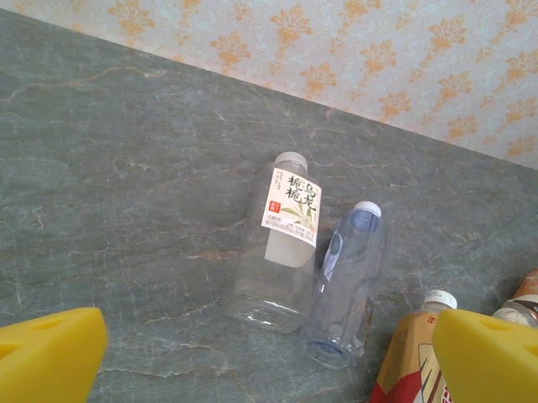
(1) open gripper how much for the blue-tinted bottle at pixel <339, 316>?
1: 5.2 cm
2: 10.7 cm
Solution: 1
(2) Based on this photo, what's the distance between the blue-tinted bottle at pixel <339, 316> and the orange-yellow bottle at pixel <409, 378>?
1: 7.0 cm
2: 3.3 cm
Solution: 1
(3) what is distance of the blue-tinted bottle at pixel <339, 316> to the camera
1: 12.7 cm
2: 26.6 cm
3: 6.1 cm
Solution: 2
